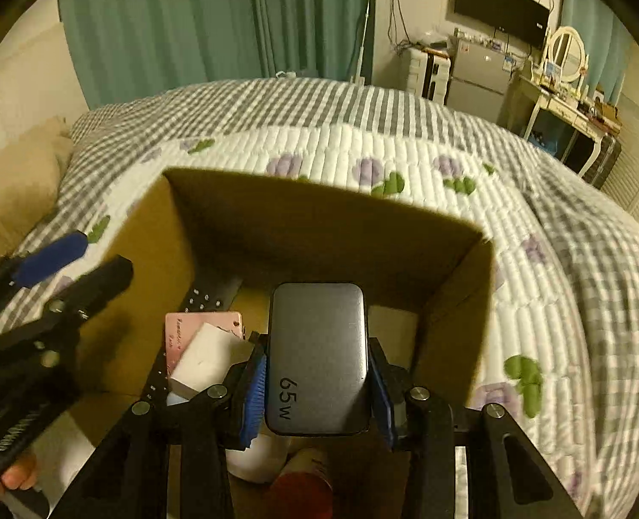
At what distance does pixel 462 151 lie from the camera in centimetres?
31.9

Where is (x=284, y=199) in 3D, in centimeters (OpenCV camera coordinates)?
(-2.1, -3.6, 15.4)

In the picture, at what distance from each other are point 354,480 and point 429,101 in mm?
557

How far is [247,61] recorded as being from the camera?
1.578 meters

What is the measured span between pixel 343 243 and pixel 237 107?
0.387 meters

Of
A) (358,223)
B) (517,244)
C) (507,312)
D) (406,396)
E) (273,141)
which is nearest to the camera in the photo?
(406,396)

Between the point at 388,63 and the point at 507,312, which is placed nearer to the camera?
the point at 507,312

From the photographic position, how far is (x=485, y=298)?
100 millimetres

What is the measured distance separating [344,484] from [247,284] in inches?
7.37

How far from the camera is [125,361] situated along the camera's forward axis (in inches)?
6.29

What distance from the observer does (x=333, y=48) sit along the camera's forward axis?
1596mm

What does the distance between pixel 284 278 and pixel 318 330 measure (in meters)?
0.132

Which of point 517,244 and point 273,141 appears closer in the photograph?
point 517,244

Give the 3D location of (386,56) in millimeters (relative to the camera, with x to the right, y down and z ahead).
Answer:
(510, -1562, 1513)

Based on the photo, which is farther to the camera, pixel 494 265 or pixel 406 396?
pixel 494 265

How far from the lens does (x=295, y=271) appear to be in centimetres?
23.1

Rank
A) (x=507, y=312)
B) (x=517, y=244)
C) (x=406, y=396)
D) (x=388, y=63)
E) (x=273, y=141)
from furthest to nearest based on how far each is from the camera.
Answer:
(x=388, y=63) > (x=273, y=141) > (x=517, y=244) > (x=507, y=312) > (x=406, y=396)

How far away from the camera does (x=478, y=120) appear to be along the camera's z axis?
38.7cm

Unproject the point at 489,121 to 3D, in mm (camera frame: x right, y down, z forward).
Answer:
(1215, -1015, 1406)

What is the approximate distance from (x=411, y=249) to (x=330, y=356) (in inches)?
3.38

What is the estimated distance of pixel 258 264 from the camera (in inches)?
9.37

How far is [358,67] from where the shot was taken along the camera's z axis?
1.639m

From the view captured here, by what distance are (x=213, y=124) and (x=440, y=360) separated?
45.6 centimetres
